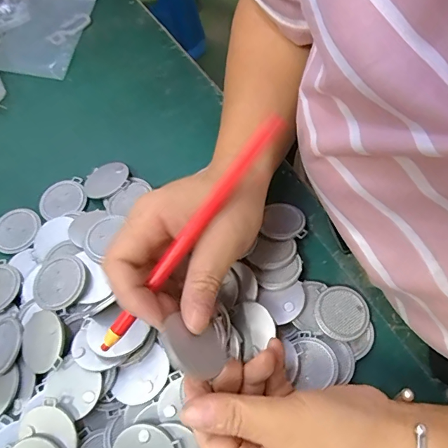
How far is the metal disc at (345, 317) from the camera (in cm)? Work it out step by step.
Edge pixels: (314, 313), (369, 313)
Actual size across the line of sight ≈ 4.1 cm
Size in pixels = 369 - 314 = 55 px
Focal length ≈ 410 px
Depth = focal length · actual size / size in pixels = 410 · 4.1 / 55 = 30.6 cm
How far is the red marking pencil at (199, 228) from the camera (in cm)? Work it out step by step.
Edge pixels: (278, 116), (103, 350)
Actual size across the line of sight ≈ 16.4 cm
Size in pixels = √((278 - 103)² + (350 - 116)²) = 292 px
Depth = focal length · actual size / size in pixels = 410 · 16.4 / 292 = 23.0 cm
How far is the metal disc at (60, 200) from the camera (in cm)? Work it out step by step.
Edge pixels: (38, 208), (86, 195)
Actual size across the line of sight ≈ 4.3 cm
Size in pixels = √((86 - 38)² + (208 - 195)²) = 50 px
Depth = focal length · actual size / size in pixels = 410 · 4.3 / 50 = 35.3 cm
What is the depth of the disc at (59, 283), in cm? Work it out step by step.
Edge pixels: (59, 257), (58, 311)
Actual size across the line of sight ≈ 3.9 cm
Size in pixels = √((59 - 58)² + (311 - 257)²) = 54 px
Depth = focal length · actual size / size in pixels = 410 · 3.9 / 54 = 29.6 cm
